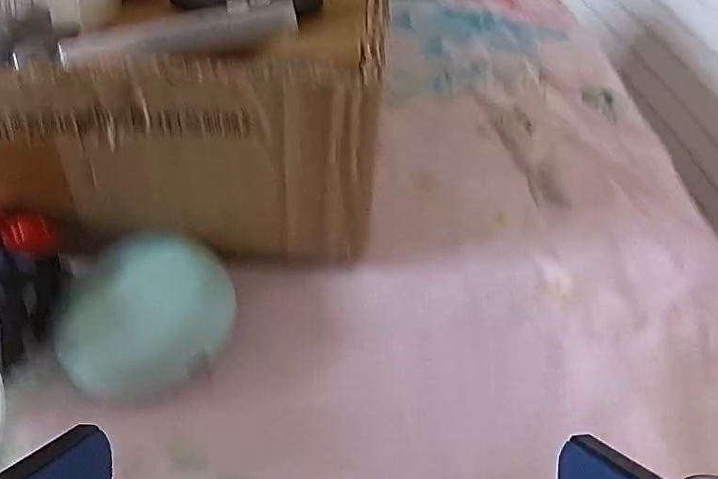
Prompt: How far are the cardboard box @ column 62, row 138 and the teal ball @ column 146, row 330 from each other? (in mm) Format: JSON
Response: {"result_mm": 64}

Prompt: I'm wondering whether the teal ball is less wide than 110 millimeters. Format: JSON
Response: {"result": true}

